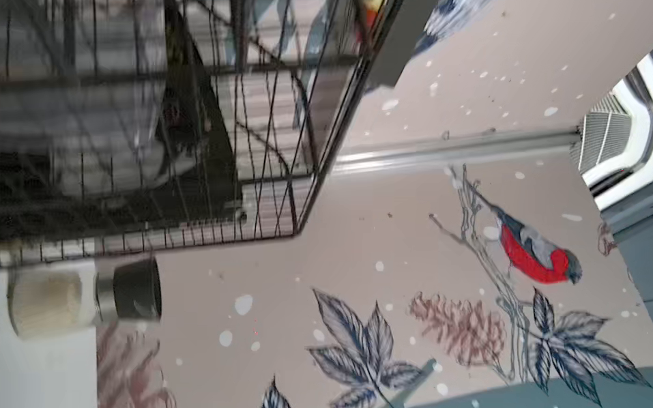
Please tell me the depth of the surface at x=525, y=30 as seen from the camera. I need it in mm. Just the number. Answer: 728
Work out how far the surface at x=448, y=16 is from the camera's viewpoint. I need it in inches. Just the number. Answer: 26.1
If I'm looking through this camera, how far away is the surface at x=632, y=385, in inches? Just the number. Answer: 33.0
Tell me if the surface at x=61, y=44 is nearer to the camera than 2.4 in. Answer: No
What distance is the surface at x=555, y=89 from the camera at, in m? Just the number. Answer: 0.890
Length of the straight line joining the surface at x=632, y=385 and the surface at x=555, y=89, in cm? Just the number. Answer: 48.6
